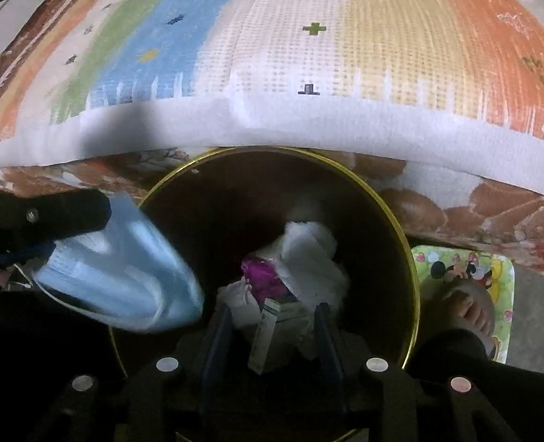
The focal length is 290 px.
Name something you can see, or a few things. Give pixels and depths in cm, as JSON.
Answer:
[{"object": "purple wrapper", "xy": [260, 273], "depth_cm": 37.7}, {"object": "striped blanket", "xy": [321, 39], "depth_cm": 16.9}, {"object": "small white box", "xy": [268, 339], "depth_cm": 32.7}, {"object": "cartoon-print mat", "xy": [494, 273], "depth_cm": 36.4}]

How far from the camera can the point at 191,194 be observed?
0.852 ft

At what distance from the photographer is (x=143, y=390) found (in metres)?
0.061

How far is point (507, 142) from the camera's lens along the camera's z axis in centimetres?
14.1

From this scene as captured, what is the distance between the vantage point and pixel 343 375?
0.239 feet

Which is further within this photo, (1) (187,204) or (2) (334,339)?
(1) (187,204)

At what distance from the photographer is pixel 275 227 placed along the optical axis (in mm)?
361

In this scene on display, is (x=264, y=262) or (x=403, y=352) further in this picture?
(x=264, y=262)

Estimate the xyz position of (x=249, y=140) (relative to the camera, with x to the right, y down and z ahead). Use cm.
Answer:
(-1.6, -6.0, 20.9)

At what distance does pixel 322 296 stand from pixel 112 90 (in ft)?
1.012

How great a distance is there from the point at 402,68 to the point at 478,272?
1.234ft

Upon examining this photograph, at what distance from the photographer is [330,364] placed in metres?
0.084

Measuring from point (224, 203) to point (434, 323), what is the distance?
323 millimetres

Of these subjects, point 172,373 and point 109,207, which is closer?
point 172,373

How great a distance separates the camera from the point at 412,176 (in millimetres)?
193

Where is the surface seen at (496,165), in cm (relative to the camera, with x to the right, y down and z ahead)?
(15.6, -4.2, 15.3)

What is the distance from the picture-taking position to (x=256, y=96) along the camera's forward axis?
0.605 ft

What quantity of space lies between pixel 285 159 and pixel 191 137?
0.077 m
